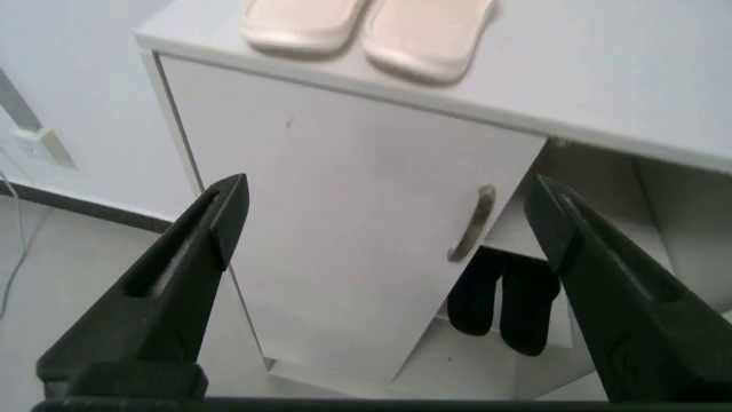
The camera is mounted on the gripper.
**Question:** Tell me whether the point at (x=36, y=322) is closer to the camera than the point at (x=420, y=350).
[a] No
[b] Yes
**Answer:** [a] No

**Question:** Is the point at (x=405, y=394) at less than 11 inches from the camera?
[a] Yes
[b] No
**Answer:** [b] No

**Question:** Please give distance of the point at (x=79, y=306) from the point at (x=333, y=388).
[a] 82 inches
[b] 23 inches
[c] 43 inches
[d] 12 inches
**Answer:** [b] 23 inches

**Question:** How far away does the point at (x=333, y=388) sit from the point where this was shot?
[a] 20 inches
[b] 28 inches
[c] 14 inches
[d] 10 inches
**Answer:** [b] 28 inches

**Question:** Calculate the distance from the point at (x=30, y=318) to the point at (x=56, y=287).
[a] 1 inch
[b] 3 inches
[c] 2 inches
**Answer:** [b] 3 inches

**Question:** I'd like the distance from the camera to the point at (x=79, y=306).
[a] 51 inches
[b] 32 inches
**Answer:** [b] 32 inches

